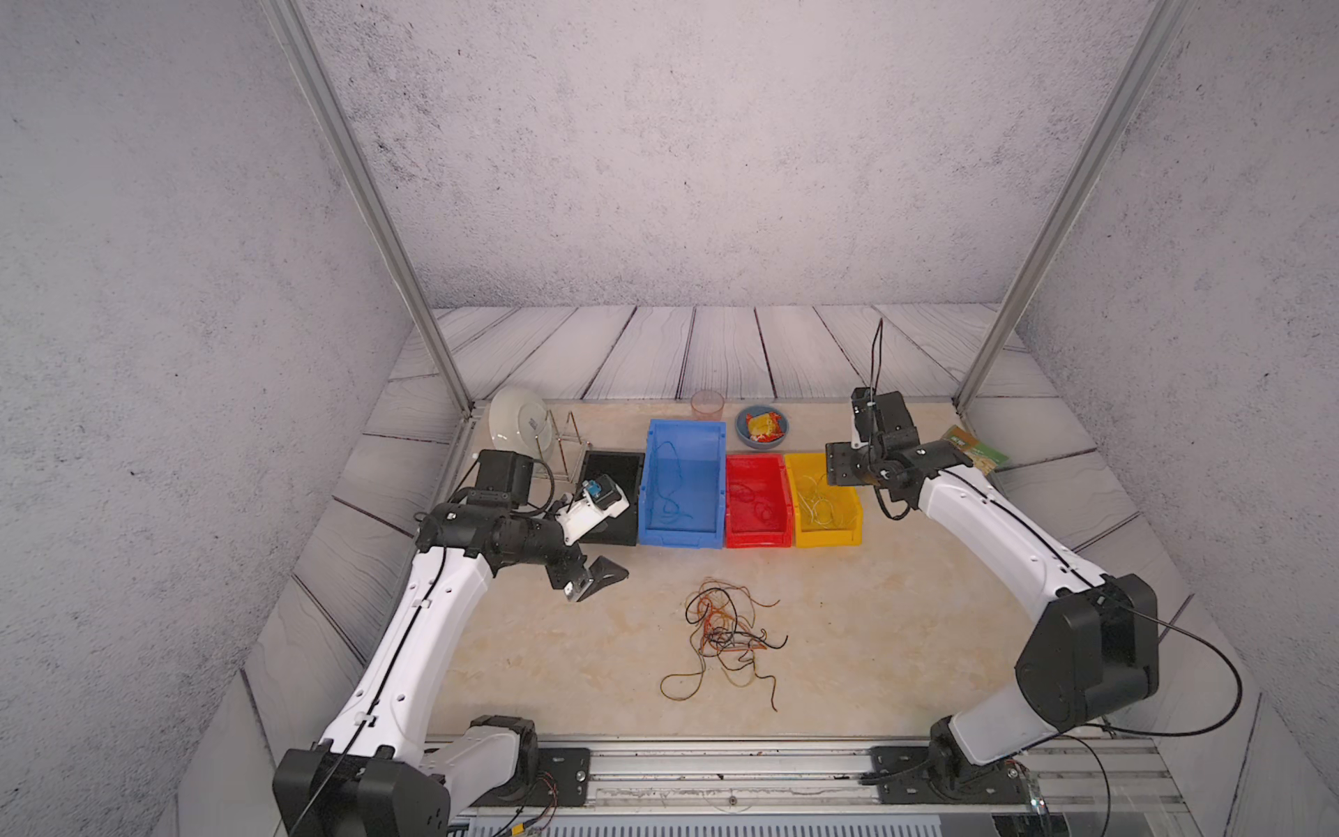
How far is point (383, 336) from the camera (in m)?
0.962
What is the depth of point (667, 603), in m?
0.929
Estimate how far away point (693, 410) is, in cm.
113.4
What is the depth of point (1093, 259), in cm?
87.2
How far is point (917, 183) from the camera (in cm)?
89.7
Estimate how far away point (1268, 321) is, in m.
0.611
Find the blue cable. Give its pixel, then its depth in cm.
(678, 464), 110.9 cm
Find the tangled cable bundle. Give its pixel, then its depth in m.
(720, 614), 0.882 m
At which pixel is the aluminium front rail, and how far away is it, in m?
(807, 778), 0.756 m
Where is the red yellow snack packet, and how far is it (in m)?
(764, 427), 1.133 m
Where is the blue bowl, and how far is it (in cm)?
(754, 410), 116.2 cm
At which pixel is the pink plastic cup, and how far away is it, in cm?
(710, 406), 115.3 cm
